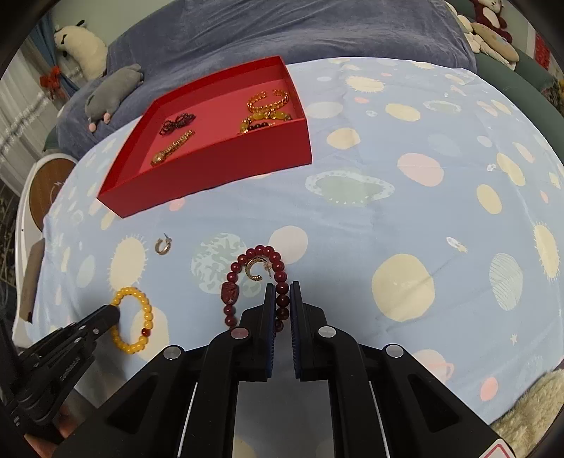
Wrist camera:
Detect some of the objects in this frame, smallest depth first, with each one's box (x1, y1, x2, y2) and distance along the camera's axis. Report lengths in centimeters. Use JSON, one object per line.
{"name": "dark red bead bracelet", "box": [221, 245, 290, 333], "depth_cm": 14.9}
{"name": "gold hoop earring", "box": [245, 255, 272, 281], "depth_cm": 15.3}
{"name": "red box", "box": [98, 56, 312, 217], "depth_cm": 16.9}
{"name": "gold bracelet", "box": [240, 111, 292, 134], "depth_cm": 23.8}
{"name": "gold bracelet", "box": [151, 130, 195, 166], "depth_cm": 25.0}
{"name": "gold bracelet", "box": [247, 89, 289, 113], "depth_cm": 27.6}
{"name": "dark brown bracelet", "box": [159, 113, 196, 136], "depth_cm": 28.6}

